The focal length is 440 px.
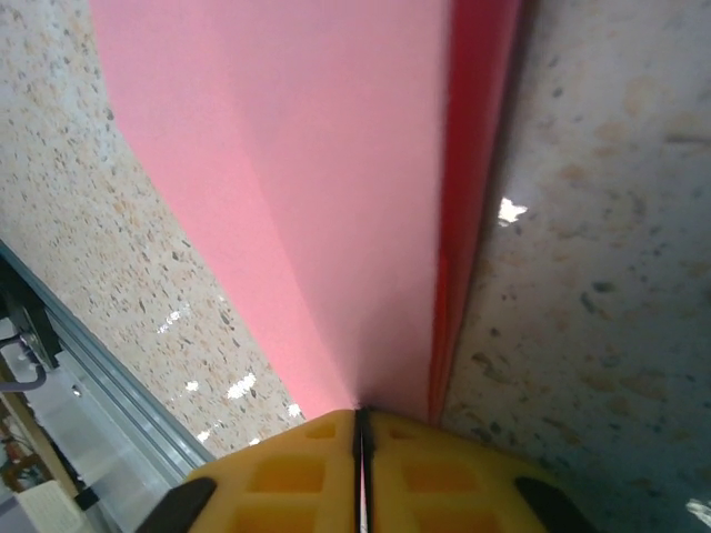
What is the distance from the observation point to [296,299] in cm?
9.0

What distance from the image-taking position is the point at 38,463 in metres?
1.706

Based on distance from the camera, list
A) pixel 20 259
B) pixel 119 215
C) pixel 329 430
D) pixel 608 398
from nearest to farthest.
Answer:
pixel 608 398 → pixel 329 430 → pixel 119 215 → pixel 20 259

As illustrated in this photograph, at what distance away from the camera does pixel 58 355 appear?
1.050 feet

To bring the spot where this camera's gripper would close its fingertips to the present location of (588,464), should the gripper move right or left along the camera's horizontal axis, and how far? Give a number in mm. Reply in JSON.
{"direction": "right", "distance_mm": 32}

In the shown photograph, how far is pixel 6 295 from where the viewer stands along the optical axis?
12.10 inches

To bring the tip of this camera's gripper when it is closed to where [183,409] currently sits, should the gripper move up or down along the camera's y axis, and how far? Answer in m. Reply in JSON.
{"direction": "down", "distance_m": 0.023}

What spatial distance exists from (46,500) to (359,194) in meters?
1.864

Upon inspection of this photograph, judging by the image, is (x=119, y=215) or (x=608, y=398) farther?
(x=119, y=215)

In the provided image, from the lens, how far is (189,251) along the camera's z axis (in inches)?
4.53

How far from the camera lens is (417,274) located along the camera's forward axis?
0.215 feet

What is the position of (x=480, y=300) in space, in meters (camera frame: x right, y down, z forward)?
(0.018, 0.004, 0.062)

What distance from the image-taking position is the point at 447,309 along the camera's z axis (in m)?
0.066

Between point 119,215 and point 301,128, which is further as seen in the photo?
point 119,215

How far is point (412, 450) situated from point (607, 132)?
54 mm

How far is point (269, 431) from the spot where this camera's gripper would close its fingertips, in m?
0.050

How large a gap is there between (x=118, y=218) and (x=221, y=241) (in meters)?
0.058

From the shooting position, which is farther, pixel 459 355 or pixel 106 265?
pixel 106 265

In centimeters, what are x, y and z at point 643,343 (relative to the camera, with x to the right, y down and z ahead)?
(3.3, 0.8, 5.0)

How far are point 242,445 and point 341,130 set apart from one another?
12.8cm

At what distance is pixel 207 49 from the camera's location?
0.248 feet

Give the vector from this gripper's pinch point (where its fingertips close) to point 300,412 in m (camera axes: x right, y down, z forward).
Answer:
(-0.016, 0.003, 0.021)

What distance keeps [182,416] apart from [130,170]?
0.114 metres

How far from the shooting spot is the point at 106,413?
0.942ft

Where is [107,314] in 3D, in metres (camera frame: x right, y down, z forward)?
(-0.113, 0.020, 0.195)

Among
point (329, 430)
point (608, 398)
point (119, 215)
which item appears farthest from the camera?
point (119, 215)

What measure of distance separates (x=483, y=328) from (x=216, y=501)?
4.4 cm
